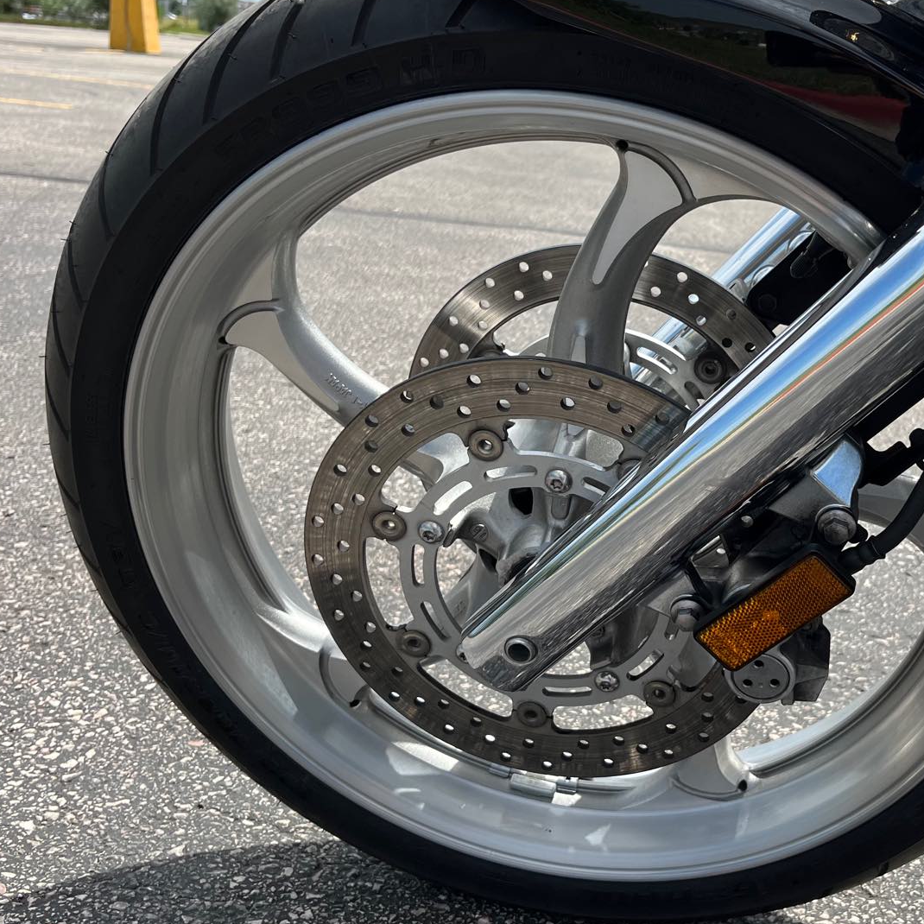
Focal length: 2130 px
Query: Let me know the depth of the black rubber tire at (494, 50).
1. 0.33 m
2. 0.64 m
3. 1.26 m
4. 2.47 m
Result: 3.
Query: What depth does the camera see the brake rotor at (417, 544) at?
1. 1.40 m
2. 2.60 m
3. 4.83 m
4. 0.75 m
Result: 1.
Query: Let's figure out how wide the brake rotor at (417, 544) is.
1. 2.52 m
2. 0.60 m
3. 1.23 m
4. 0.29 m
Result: 4.
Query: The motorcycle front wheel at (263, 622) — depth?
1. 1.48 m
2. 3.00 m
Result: 1.
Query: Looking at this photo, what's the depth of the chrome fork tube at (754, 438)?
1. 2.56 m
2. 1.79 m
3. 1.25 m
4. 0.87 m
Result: 3.
